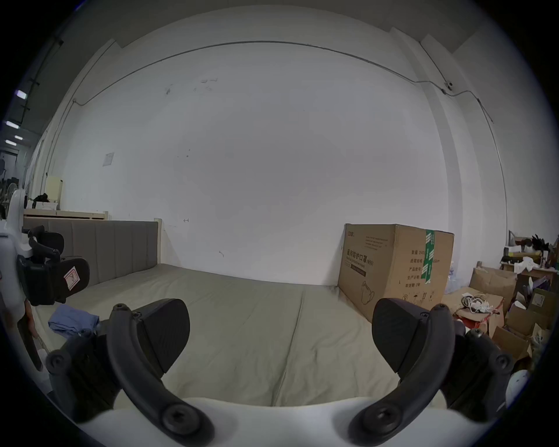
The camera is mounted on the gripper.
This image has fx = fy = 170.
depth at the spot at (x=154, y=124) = 1.20 metres.
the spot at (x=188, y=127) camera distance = 1.22 metres.
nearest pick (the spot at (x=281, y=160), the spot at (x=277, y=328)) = The spot at (x=277, y=328).
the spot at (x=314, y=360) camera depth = 0.42 metres.
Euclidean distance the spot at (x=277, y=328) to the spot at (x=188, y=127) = 1.68 metres.
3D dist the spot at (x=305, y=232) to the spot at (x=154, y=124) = 1.88 metres.
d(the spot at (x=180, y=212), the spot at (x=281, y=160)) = 0.92 metres.
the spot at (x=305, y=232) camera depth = 1.24 metres.
